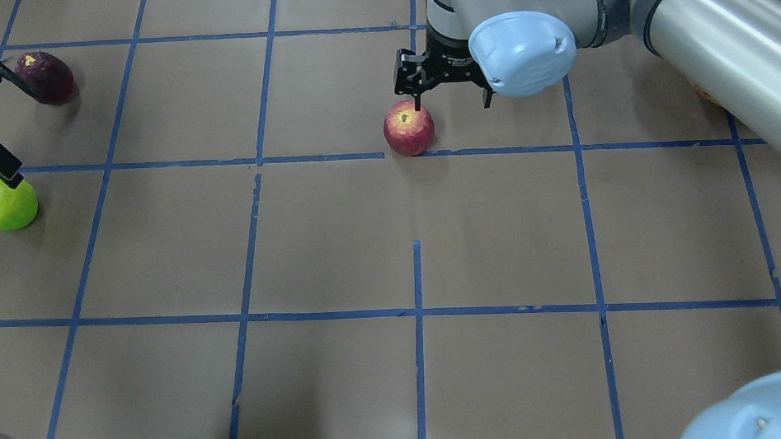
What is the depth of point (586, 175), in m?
0.855
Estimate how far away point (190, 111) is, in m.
0.942
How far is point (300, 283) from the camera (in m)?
0.810
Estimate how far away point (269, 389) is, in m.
0.755
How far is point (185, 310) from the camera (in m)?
0.803
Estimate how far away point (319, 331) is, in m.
0.781
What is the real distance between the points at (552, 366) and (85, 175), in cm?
75.0
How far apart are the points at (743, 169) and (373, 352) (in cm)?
59.5
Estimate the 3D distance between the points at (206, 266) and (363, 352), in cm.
26.0
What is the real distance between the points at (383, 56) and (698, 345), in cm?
62.6
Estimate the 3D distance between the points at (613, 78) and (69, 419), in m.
0.917
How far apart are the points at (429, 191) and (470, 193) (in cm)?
6.1
